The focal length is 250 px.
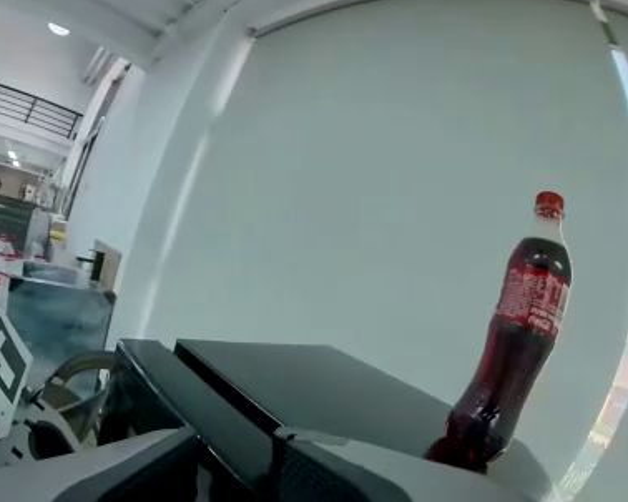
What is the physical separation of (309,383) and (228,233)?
873mm

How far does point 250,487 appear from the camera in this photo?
0.241 ft

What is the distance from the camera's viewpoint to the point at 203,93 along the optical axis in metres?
1.187

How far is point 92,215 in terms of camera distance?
154.4cm

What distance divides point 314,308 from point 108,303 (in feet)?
3.218

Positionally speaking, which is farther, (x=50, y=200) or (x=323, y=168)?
(x=50, y=200)

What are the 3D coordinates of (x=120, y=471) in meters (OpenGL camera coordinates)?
(-0.053, -0.064, -0.041)

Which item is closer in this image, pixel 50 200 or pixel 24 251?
pixel 24 251

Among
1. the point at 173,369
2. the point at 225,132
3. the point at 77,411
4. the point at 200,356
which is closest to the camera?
the point at 173,369

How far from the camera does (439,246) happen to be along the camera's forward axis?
2.096 ft

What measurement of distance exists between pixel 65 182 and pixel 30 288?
5214 millimetres

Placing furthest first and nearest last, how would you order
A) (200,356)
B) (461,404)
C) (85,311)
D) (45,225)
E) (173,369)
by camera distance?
(45,225) → (85,311) → (461,404) → (200,356) → (173,369)

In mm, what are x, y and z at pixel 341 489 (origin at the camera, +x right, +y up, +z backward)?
(14, -69, -57)

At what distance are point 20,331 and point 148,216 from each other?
797 millimetres

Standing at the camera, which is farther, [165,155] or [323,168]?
[165,155]

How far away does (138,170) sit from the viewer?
119.3 cm

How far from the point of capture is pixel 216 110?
126.1cm

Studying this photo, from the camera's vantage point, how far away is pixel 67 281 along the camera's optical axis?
2.557ft

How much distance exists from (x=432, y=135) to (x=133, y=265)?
1288 millimetres

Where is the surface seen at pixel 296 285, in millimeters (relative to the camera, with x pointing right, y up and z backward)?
(-51, -103, -778)

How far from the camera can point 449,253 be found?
2.047 ft

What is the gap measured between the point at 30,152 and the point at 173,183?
580.8 cm

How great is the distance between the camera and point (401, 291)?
2.120 feet
